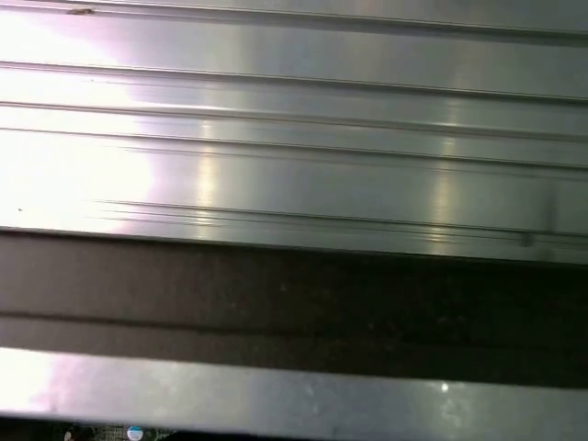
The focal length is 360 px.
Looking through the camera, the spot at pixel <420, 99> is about 214 millimetres away.
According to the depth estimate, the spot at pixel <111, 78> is 216 millimetres from the camera.
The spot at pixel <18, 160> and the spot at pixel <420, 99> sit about 251 millimetres from each other.
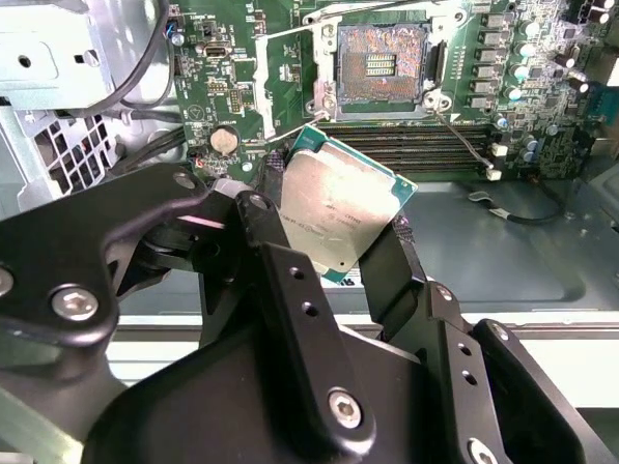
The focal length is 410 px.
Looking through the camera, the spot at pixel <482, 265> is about 255 millimetres away.
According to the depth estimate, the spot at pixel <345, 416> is 62 millimetres from the camera.
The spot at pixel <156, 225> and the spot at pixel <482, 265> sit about 217 millimetres from each other.
